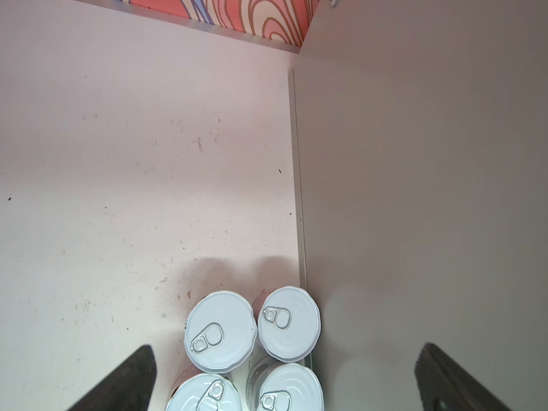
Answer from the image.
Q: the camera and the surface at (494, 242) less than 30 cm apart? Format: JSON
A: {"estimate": true}
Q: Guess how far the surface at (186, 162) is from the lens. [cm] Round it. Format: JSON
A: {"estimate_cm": 39}
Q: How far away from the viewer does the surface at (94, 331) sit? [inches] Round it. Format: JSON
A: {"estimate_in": 12}
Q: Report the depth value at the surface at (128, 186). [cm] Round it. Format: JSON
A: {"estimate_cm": 36}
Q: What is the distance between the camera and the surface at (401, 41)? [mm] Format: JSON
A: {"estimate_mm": 204}
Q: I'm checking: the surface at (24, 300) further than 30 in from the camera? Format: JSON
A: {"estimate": false}
